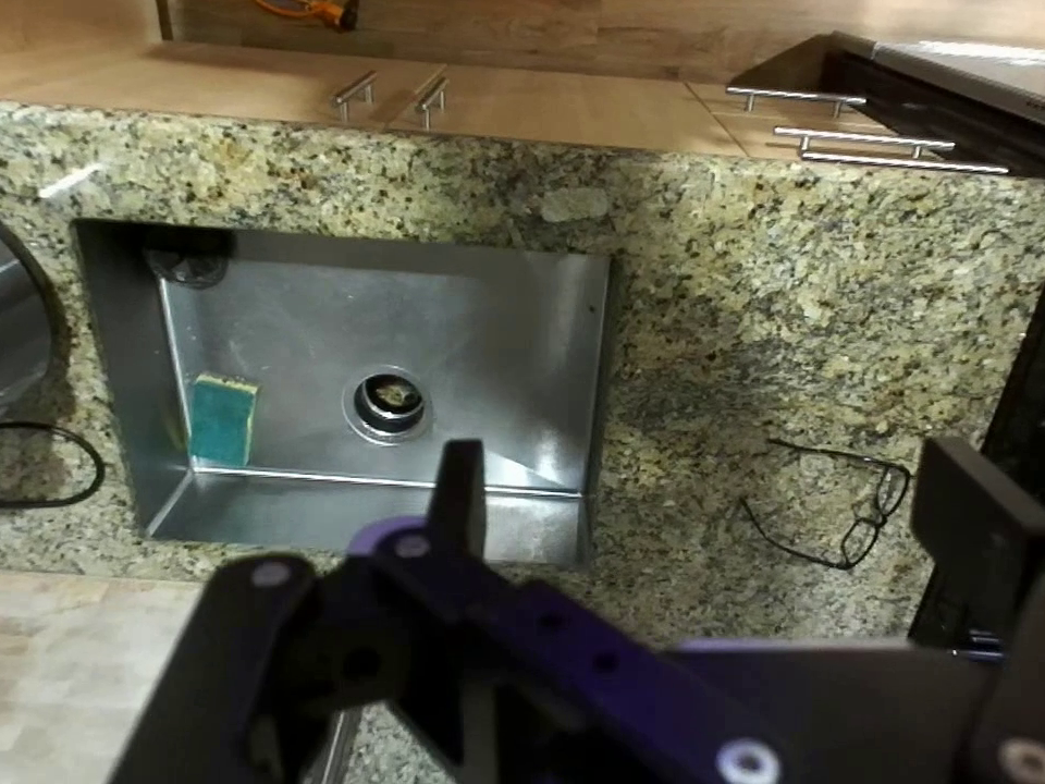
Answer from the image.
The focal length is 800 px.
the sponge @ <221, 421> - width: 8.0 centimetres
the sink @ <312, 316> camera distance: 94.5 centimetres
